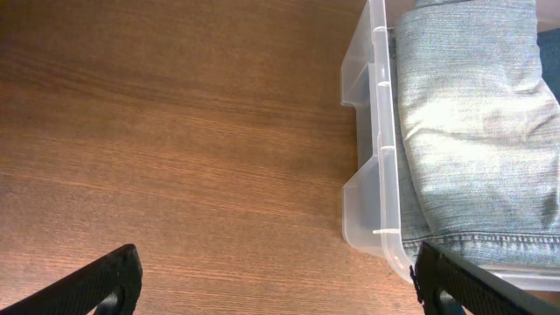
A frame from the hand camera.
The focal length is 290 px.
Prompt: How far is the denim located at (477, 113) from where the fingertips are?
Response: About 23.6 centimeters.

